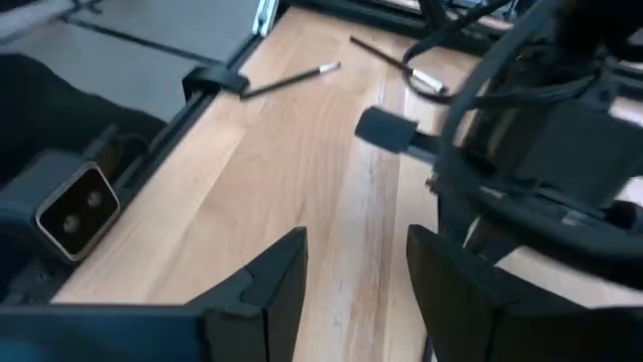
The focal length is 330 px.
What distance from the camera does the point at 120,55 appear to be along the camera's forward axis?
5.837ft

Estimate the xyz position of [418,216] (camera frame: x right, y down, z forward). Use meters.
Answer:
(0.075, 0.028, 0.264)

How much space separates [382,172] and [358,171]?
2.2 centimetres

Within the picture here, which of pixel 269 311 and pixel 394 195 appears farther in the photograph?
pixel 394 195

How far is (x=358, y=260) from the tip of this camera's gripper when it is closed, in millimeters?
126

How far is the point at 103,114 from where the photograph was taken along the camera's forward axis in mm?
482

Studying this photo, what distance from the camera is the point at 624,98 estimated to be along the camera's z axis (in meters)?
0.477

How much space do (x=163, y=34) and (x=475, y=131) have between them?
2260mm

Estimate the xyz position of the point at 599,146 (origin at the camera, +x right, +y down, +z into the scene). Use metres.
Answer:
(0.107, -0.014, 0.127)

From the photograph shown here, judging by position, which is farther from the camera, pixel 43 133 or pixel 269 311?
pixel 43 133

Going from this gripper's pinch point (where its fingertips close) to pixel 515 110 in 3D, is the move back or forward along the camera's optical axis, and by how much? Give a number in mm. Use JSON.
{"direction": "forward", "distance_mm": 32}

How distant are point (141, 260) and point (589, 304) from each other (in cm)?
31.1

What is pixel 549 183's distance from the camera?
0.139m

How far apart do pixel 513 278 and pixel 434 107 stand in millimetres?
333

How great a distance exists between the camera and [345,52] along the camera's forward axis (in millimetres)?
426

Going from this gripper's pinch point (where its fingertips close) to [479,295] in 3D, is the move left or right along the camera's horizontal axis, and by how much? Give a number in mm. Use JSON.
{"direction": "right", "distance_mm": 20}

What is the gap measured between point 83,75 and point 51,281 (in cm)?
187.5

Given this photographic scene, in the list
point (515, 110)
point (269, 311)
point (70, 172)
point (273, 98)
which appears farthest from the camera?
point (273, 98)

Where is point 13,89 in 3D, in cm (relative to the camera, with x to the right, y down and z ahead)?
(-44.8, -13.1, 46.7)

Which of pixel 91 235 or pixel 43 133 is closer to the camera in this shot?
pixel 91 235

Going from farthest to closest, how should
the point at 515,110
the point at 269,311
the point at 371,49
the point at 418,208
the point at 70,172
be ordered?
the point at 371,49 → the point at 418,208 → the point at 70,172 → the point at 515,110 → the point at 269,311

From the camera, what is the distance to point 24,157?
420 millimetres

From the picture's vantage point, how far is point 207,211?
0.769 ft

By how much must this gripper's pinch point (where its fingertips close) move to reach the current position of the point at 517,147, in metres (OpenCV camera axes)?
(0.072, -0.033, 0.030)

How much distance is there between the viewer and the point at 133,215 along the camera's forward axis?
222 mm

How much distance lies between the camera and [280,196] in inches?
10.01

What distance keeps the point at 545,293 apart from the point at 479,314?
0.013m
